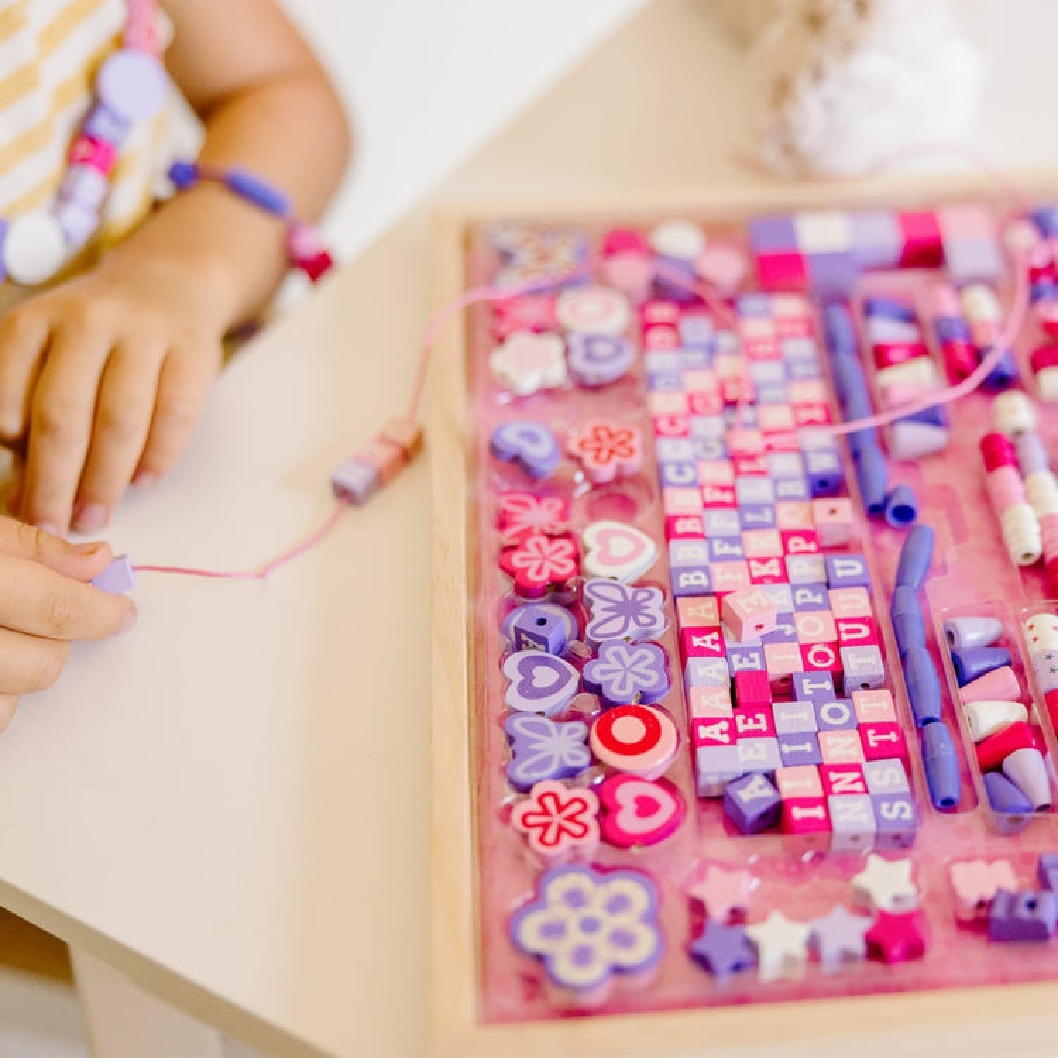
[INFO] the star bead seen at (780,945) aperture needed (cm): 1.4
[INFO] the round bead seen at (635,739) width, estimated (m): 0.019
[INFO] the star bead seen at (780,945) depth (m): 0.392
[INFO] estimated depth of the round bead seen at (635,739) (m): 0.425
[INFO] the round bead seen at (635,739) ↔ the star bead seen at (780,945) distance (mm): 58
